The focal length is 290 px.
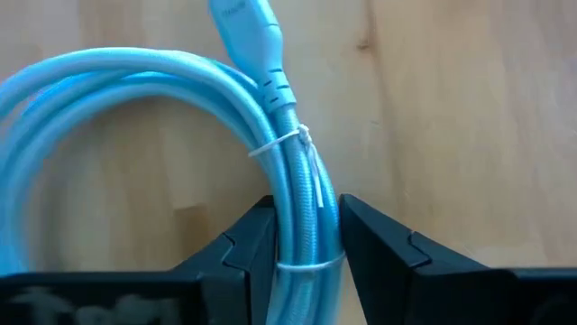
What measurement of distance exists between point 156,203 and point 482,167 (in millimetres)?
119

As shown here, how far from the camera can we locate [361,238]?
0.090m

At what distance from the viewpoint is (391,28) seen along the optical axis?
108 millimetres

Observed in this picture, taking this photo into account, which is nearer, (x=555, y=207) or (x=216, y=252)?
(x=216, y=252)

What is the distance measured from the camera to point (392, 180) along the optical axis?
10.6 cm

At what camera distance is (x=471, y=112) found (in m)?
0.106

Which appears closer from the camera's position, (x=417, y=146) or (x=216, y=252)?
(x=216, y=252)

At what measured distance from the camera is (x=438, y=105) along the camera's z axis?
0.106 metres

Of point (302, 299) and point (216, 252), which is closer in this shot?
point (216, 252)

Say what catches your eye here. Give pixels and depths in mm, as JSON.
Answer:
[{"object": "blue coil", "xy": [305, 236], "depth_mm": 93}]

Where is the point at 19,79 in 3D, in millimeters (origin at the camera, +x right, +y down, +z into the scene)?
(-89, -27, 96)

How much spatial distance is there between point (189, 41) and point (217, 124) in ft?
0.111

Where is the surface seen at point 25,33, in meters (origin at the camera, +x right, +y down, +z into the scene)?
(-0.104, -0.051, 0.116)

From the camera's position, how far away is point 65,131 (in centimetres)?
10.6

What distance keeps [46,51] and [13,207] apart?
6.0 centimetres

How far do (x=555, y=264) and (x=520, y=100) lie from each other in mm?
59

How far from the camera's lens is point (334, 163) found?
0.108 m

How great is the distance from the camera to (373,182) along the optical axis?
107 mm
